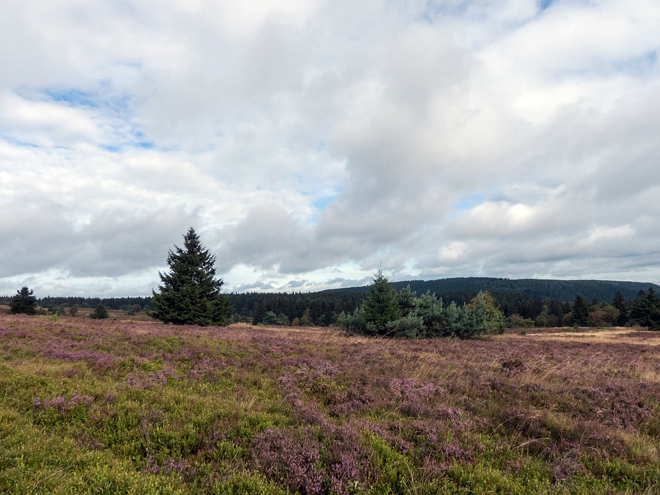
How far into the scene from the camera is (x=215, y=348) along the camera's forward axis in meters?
13.9

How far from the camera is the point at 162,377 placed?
950 cm

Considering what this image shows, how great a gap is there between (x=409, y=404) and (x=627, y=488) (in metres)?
4.24

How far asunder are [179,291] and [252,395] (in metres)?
26.8

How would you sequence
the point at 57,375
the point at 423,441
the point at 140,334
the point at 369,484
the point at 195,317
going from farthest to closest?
1. the point at 195,317
2. the point at 140,334
3. the point at 57,375
4. the point at 423,441
5. the point at 369,484

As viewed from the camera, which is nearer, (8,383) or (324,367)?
(8,383)

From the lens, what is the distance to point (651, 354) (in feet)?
59.1

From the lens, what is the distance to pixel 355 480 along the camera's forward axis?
4.84 meters

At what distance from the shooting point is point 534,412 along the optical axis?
7.26 m

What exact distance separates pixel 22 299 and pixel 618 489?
82.7m

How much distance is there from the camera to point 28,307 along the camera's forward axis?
57250 mm

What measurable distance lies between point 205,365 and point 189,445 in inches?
221

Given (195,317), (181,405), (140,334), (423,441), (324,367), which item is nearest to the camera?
(423,441)

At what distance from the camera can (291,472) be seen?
502 cm

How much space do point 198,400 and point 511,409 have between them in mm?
7804

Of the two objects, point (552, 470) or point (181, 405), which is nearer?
point (552, 470)

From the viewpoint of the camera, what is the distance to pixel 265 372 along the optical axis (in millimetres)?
11227

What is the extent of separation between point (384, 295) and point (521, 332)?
125ft

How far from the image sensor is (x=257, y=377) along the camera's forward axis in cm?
1046

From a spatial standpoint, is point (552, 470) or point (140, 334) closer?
point (552, 470)

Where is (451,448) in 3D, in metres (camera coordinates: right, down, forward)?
(2.26, 3.74, 5.66)

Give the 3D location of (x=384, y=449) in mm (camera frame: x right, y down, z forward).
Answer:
(1005, 3735, 5609)

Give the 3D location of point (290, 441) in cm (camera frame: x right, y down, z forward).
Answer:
(-75, 368, 578)
